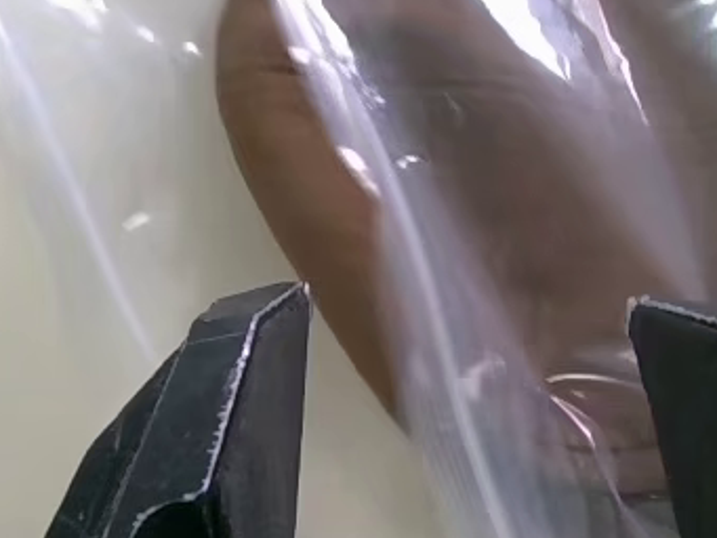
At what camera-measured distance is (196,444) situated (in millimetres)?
67

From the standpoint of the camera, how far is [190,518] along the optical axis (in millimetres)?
63

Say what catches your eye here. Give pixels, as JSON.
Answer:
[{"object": "cap", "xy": [549, 175]}]

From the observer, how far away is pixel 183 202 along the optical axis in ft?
0.54

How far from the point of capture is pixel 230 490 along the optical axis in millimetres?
66

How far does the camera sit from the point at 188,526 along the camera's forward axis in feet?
0.21
